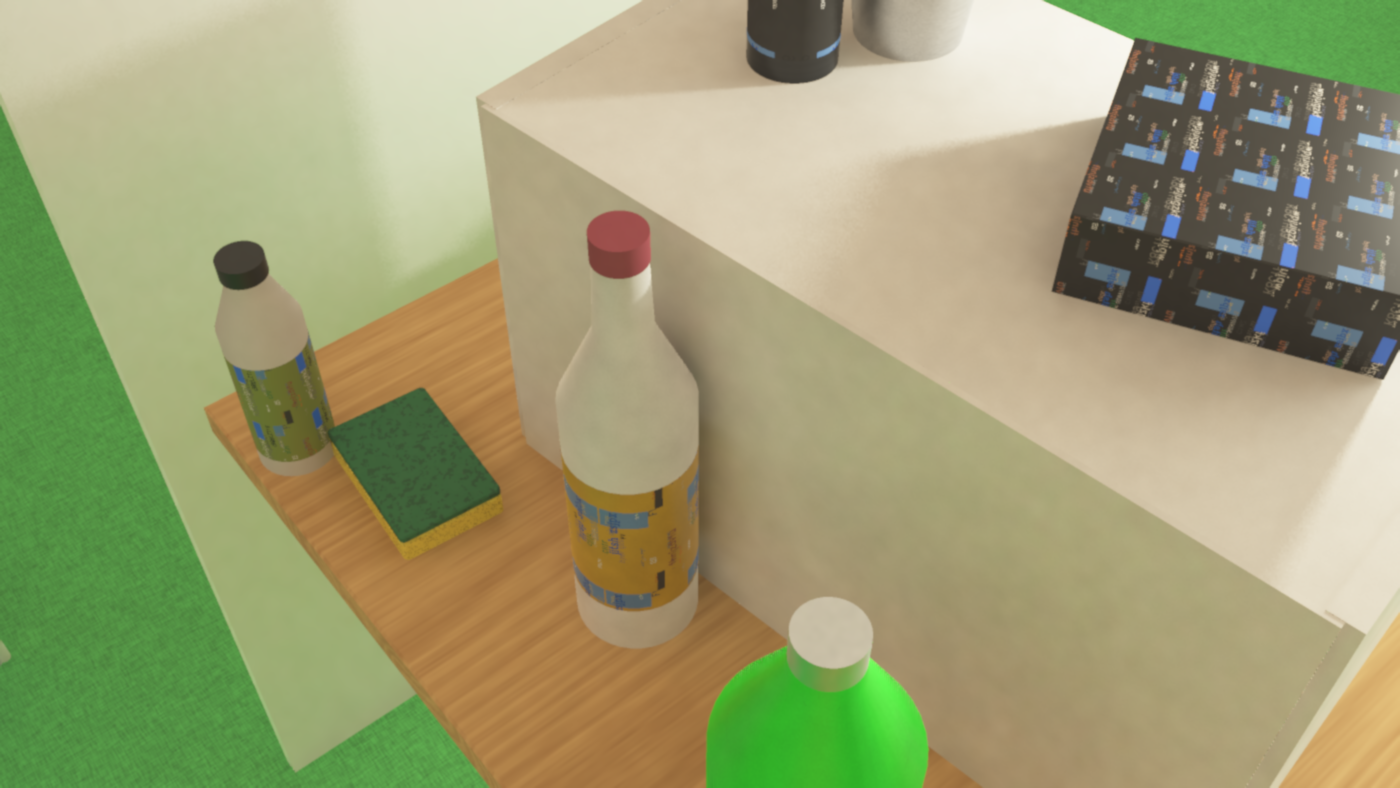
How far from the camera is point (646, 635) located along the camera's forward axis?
0.852m

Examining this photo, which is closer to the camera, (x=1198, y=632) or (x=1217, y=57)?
(x=1198, y=632)

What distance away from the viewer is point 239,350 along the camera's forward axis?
864 millimetres

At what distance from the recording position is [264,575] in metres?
1.451

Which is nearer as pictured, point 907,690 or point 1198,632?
point 1198,632

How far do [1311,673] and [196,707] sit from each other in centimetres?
150.1

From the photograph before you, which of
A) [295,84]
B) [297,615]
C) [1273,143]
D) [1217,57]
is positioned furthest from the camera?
[297,615]

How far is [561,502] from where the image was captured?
3.076 feet

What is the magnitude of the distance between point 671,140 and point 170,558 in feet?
4.608

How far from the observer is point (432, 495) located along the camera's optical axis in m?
0.909

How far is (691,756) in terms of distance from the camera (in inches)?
31.97

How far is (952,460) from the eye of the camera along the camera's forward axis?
0.651 meters

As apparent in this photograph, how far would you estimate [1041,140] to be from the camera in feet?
2.450

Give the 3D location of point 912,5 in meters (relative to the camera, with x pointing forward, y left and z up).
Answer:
(0.764, -0.115, 0.210)

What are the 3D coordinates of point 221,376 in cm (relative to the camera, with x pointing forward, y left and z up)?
(125.8, 42.6, 1.6)

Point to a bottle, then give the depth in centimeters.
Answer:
(271, 363), 87.4 centimeters

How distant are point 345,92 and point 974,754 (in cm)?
73.8

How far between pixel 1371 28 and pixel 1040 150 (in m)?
2.417
